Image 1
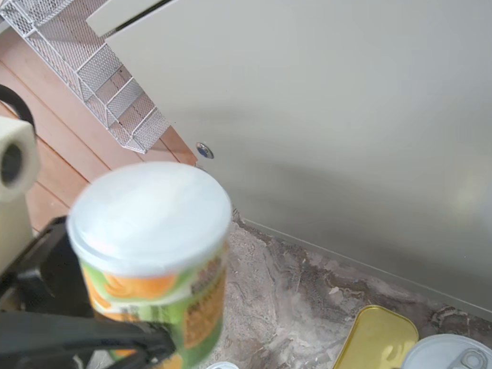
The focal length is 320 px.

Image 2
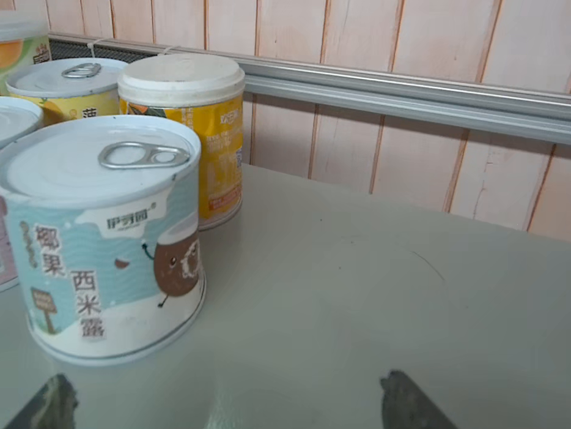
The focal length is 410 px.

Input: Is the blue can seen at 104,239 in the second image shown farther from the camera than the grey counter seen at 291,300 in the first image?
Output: no
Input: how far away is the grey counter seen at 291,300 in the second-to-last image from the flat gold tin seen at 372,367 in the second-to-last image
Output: 14.7 centimetres
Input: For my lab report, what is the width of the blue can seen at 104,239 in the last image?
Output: 6.3 centimetres
